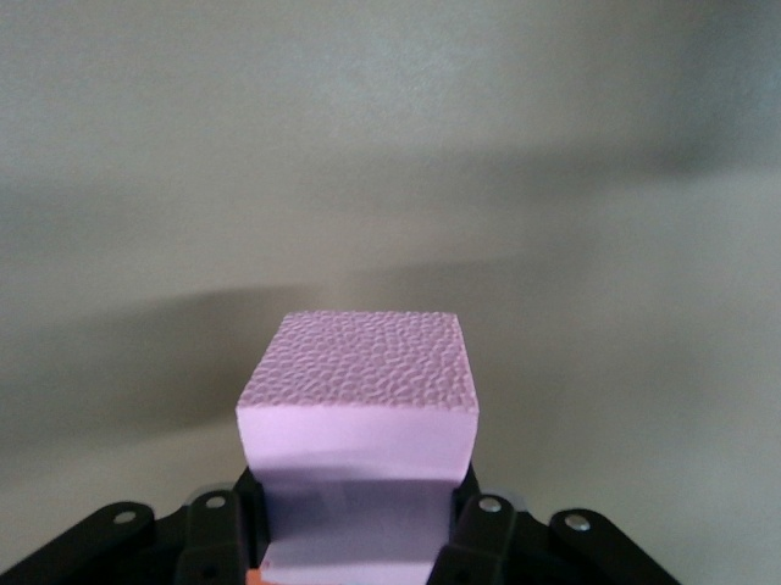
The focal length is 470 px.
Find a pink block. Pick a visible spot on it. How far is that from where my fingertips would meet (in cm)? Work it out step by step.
Where the fingertips would meet: at (364, 476), depth ≈ 16.4 cm
Pink block: at (356, 411), depth ≈ 11.3 cm
Ahead = object depth − fingertip depth = 11.3 − 16.4 = -5.1 cm
Right of the fingertips ≈ 0.1 cm
Down from the fingertips ≈ -3.5 cm
Total distance = √(ahead² + right² + down²) = √((-5.1)² + 0.1² + (-3.5)²) = 6.2 cm
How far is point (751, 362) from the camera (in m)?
0.41
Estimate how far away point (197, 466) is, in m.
0.27
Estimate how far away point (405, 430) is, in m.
0.12
